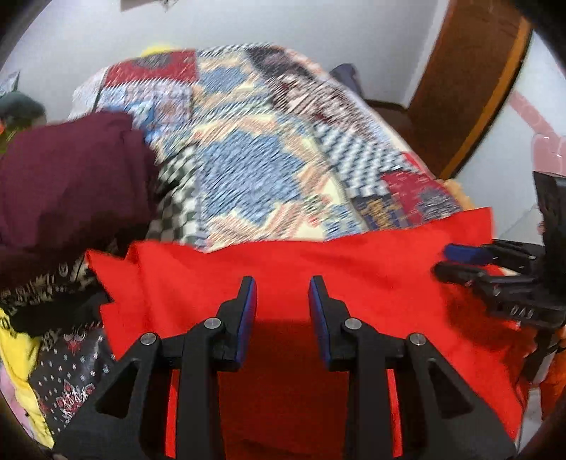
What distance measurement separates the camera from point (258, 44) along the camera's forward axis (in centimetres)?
50.9

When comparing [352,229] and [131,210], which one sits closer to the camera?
[131,210]

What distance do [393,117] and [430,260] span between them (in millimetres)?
2007

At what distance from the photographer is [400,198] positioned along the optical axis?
0.30 metres

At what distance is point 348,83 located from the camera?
3.931ft

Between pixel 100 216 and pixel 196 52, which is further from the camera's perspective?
pixel 196 52

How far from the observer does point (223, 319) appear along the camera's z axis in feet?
0.26

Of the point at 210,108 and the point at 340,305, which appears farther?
the point at 210,108

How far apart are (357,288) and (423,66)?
227.1 cm

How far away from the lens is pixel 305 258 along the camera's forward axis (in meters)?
0.17

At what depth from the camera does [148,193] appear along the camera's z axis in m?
0.14

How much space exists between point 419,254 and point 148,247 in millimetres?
236

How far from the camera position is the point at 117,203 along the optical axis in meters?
0.11

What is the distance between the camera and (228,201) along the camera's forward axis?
0.22 m

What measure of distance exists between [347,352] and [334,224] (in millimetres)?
171

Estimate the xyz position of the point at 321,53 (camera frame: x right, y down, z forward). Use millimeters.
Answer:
(258, -1202, 1137)

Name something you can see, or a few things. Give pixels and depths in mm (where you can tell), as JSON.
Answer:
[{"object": "dark maroon folded garment", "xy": [67, 177]}, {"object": "wooden door", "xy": [471, 81]}, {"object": "large red garment", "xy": [318, 262], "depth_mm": 164}, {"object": "patchwork-covered bed", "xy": [248, 152], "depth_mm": 249}]

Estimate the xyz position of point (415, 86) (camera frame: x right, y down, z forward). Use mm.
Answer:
(1268, -1362, 1478)
